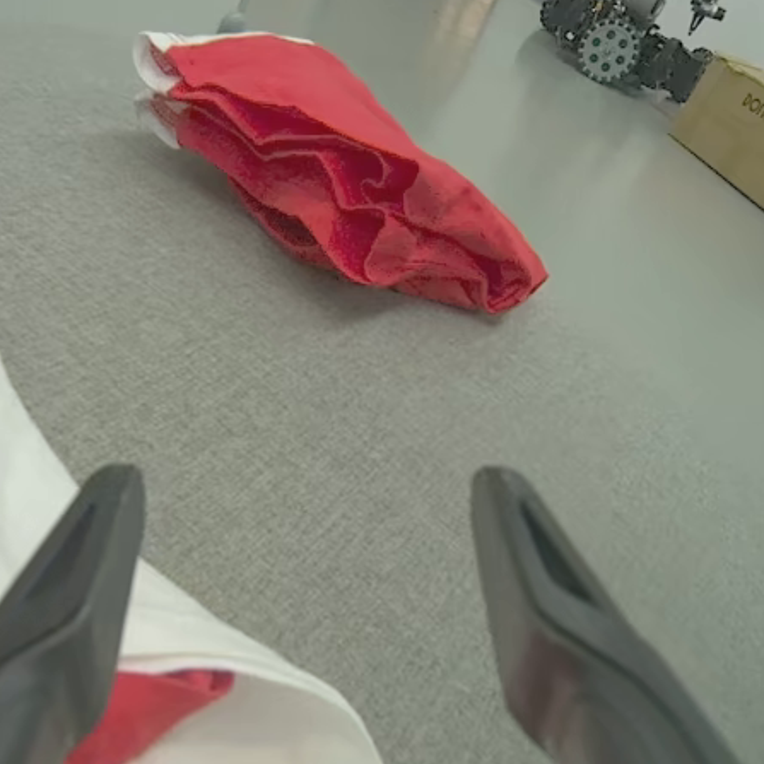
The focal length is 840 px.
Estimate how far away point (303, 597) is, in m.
0.20
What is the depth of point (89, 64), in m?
0.39
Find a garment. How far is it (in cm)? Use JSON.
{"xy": [361, 202], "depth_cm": 28.5}
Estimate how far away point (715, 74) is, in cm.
231.3
